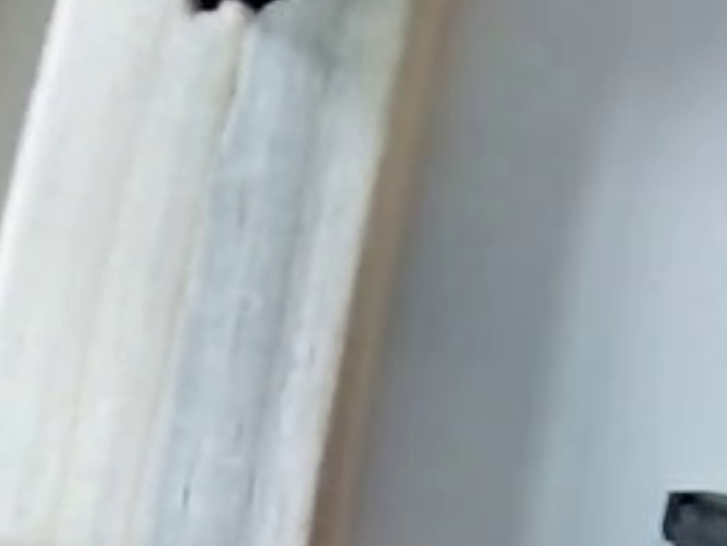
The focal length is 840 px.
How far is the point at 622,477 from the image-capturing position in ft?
0.310

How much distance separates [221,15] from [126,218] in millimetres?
22

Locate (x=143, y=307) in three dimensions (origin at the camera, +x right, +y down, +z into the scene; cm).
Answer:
(-2.2, 0.3, 8.5)

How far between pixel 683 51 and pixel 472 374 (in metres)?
0.047

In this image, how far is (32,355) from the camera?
0.281 feet

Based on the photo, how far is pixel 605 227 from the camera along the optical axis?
0.104 meters

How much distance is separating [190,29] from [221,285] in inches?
1.01

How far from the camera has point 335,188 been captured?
0.086 meters

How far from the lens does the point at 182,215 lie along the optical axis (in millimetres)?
87

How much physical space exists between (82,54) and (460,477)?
0.060 metres

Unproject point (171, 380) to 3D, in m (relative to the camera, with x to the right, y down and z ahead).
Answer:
(-0.019, 0.010, 0.082)

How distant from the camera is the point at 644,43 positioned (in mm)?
111

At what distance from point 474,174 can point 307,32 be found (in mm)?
27

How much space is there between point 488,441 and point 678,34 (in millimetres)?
54

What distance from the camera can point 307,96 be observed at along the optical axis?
0.289 feet

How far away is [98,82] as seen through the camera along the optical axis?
3.62 inches

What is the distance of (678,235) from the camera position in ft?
0.341

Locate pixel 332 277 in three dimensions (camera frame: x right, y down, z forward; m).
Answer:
(-0.003, 0.001, 0.084)
